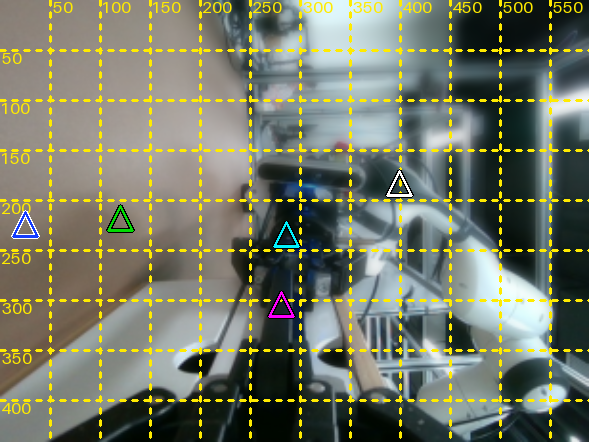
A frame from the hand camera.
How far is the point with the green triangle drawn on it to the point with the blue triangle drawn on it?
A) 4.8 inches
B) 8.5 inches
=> A
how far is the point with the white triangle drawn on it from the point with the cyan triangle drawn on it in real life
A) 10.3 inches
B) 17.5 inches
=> A
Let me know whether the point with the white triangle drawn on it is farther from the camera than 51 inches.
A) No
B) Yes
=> A
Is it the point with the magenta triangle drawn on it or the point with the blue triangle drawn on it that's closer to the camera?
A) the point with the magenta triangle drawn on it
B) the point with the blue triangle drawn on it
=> A
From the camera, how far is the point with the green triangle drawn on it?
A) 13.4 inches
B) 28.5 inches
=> A
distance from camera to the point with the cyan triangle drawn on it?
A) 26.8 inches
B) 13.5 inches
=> B
